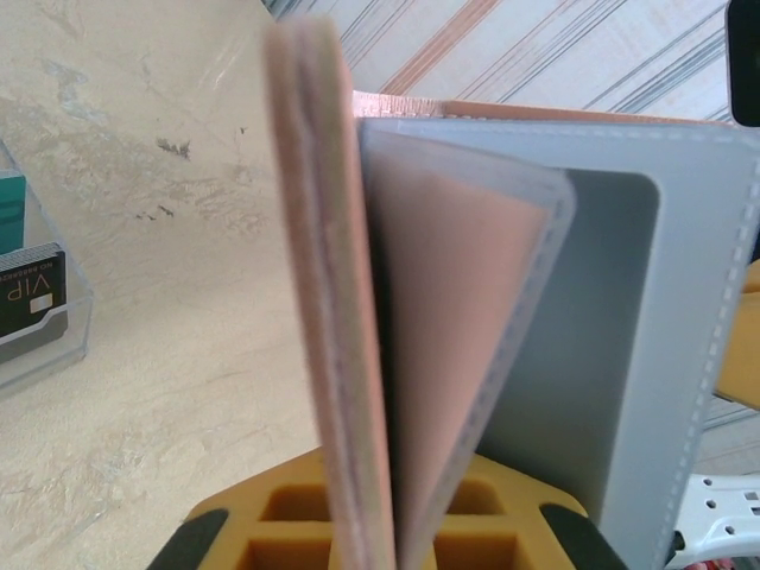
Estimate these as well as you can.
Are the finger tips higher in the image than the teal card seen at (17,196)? no
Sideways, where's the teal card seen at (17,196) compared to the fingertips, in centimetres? left by 18.1 cm
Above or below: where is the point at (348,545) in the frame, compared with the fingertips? below
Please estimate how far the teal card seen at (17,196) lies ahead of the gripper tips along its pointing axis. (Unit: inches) 6.1 in
